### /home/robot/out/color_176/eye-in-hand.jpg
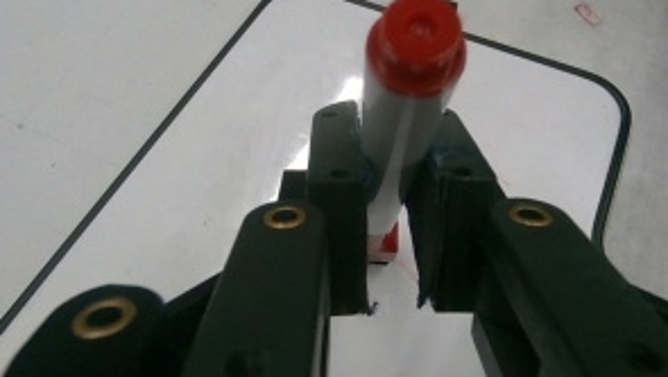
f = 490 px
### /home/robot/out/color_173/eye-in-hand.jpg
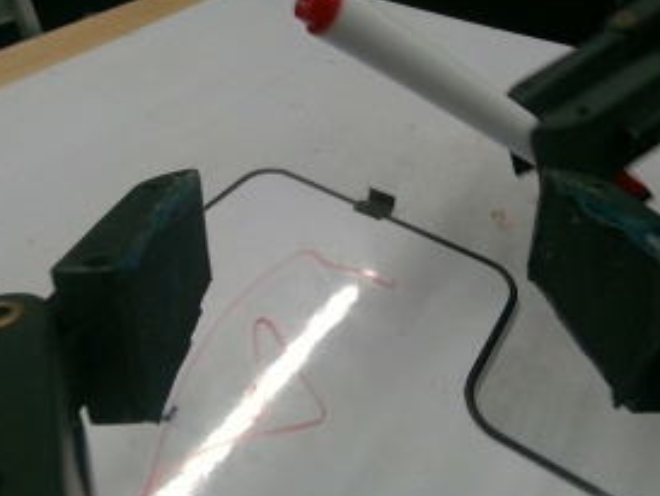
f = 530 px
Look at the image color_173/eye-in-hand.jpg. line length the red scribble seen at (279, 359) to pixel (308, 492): 0.05 meters
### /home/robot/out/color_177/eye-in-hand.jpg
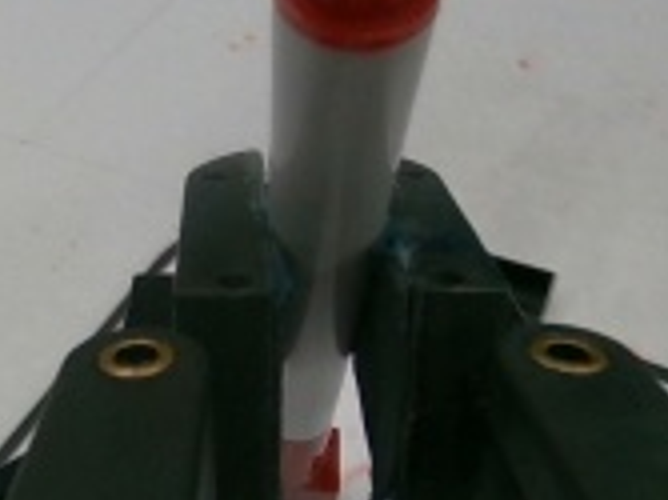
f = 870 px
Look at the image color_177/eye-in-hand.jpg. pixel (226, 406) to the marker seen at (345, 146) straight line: 0.03 meters
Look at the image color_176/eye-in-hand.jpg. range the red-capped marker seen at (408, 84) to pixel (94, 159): 0.16 meters
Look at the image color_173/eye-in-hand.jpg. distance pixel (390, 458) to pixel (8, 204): 0.24 meters
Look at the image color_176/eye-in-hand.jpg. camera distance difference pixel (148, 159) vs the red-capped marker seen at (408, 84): 0.12 meters
